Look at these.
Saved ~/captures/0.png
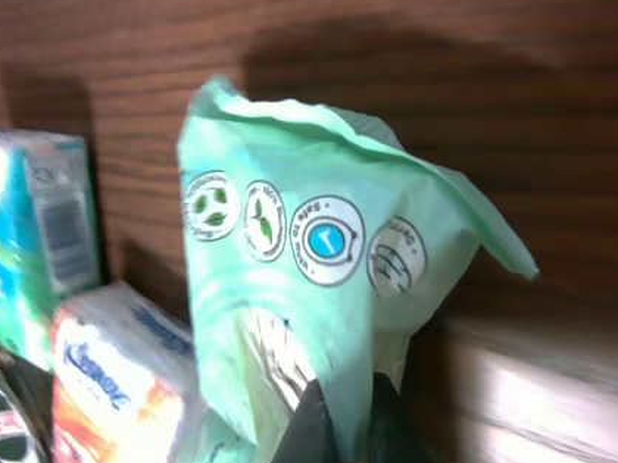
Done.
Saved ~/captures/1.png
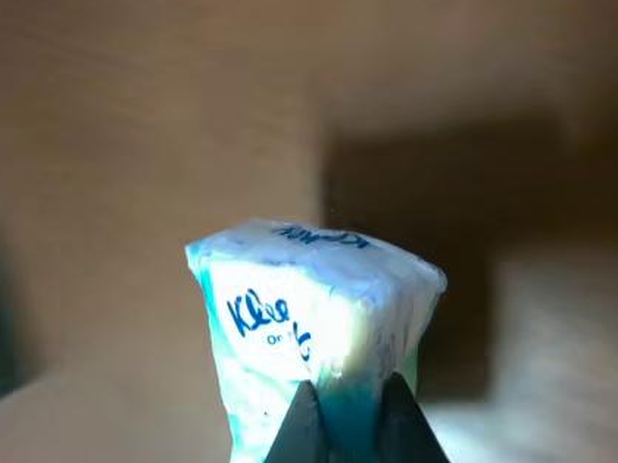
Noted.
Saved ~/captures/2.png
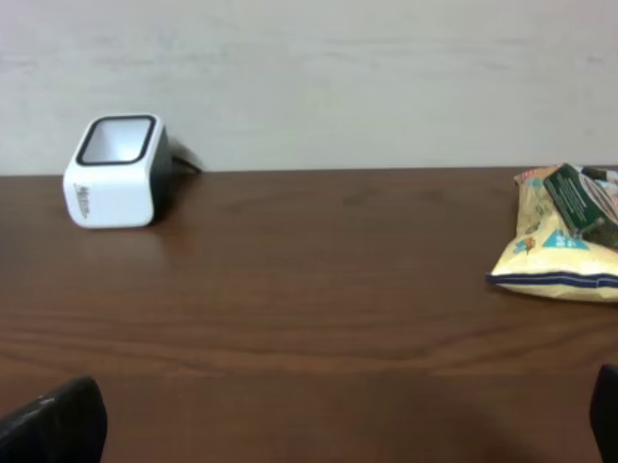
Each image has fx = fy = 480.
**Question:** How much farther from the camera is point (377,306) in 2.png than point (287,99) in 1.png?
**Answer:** 0.248 m

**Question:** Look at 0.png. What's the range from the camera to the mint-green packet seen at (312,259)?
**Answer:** 0.081 m

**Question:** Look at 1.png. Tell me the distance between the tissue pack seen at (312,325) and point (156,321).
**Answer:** 0.106 m

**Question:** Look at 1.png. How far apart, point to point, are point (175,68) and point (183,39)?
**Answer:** 0.009 m

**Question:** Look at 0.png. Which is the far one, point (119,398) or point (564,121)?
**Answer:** Point (119,398)

